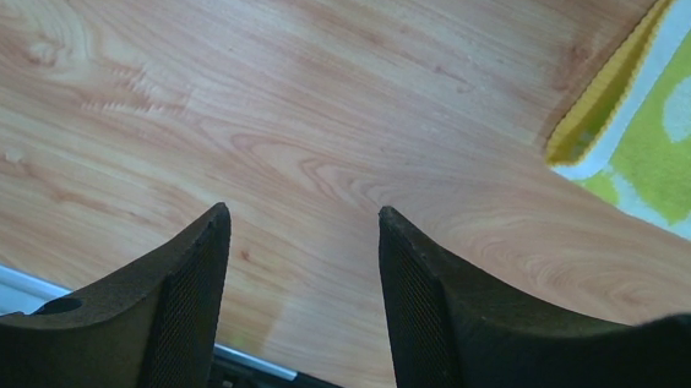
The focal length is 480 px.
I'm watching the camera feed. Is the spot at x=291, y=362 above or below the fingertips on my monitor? In the camera image, the spot at x=291, y=362 is below the fingertips.
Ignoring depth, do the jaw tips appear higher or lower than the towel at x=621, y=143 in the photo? In the photo, the jaw tips appear lower than the towel at x=621, y=143.
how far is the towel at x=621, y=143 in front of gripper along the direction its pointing Around 3.4 in to go.
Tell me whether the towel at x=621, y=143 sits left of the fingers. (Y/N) N.
